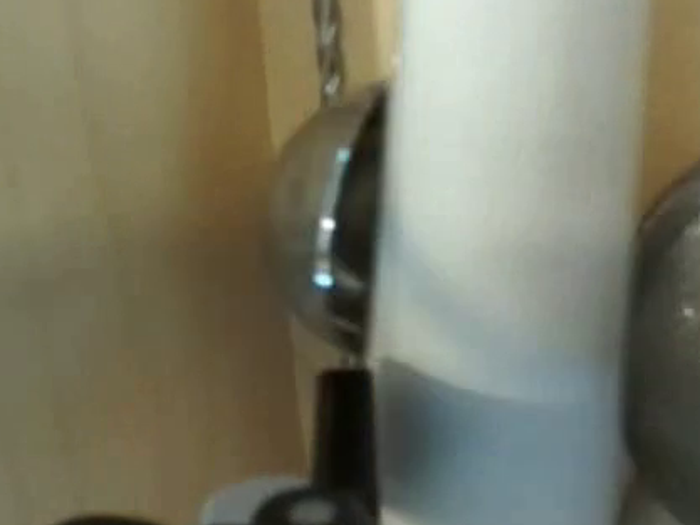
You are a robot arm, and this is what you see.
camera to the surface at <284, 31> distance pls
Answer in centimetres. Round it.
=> 21 centimetres
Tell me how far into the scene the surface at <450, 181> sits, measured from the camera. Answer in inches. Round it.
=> 6 inches
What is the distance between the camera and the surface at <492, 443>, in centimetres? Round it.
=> 16 centimetres
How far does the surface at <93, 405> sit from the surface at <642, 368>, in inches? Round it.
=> 3 inches
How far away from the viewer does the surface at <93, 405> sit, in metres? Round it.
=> 0.18 metres
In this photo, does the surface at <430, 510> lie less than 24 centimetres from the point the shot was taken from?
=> yep
